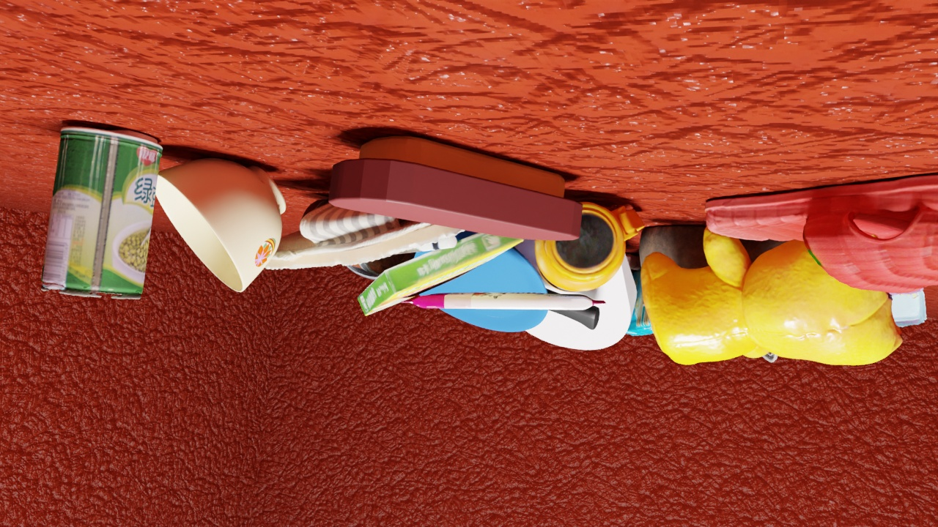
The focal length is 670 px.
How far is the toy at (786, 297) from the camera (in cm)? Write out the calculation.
Edge pixels: (641, 298), (889, 298)
True span across the view ~ 20.7 cm
Span in the image = 889 - 641 = 248 px
Distance = focal length * true span / span in the image = 670 * 20.7 / 248 = 55.9 cm
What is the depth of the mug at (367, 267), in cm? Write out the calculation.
Edge pixels: (301, 224), (413, 254)
True span across the view ~ 12.9 cm
Span in the image = sqrt((413 - 301)**2 + (254 - 224)**2) = 116 px
Distance = focal length * true span / span in the image = 670 * 12.9 / 116 = 74.5 cm
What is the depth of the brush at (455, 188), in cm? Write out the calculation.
Edge pixels: (332, 167), (582, 210)
True span across the view ~ 16.6 cm
Span in the image = sqrt((582 - 332)**2 + (210 - 167)**2) = 254 px
Distance = focal length * true span / span in the image = 670 * 16.6 / 254 = 43.8 cm
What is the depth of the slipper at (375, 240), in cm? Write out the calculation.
Edge pixels: (280, 243), (461, 231)
True span across the view ~ 16.0 cm
Span in the image = sqrt((461 - 280)**2 + (243 - 231)**2) = 181 px
Distance = focal length * true span / span in the image = 670 * 16.0 / 181 = 59.2 cm
